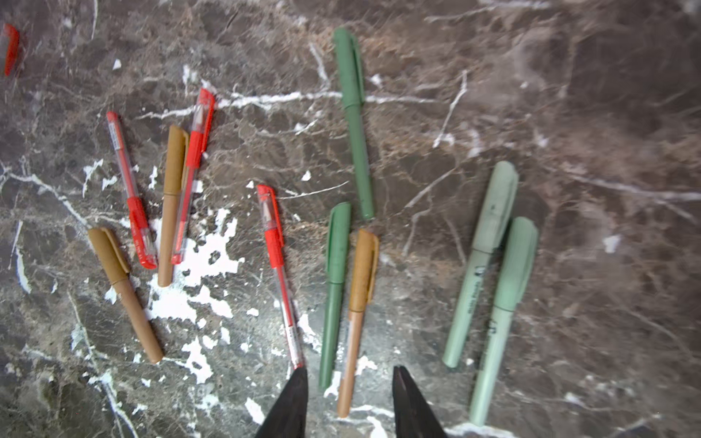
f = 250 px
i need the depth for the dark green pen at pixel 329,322 Approximately 190mm.
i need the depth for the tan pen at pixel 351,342 Approximately 187mm.
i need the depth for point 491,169 Approximately 176mm.
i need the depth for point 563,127 Approximately 166mm.
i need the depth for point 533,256 Approximately 165mm.
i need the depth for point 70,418 Approximately 260mm.
